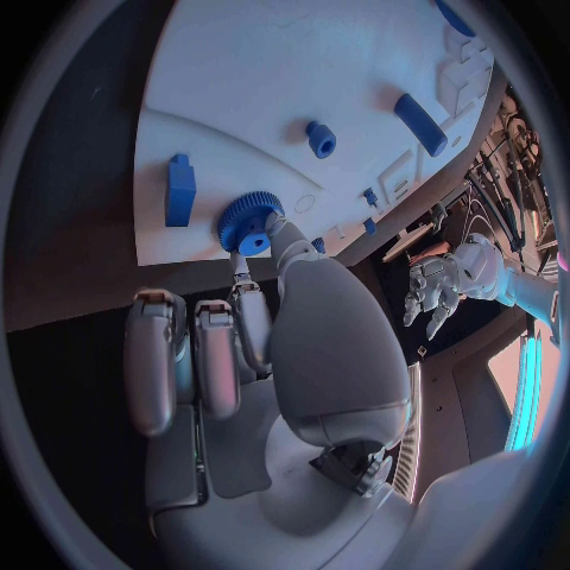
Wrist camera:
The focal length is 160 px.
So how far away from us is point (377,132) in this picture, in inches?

About 3.7in from the camera.

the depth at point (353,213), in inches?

Close to 9.1in.

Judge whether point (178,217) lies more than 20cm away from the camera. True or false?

false

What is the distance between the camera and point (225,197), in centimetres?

Estimated at 11.2cm.

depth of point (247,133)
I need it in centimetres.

Point (247,133) sits about 7.0cm away.

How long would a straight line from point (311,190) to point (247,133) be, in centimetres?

That's roughly 9.1cm.

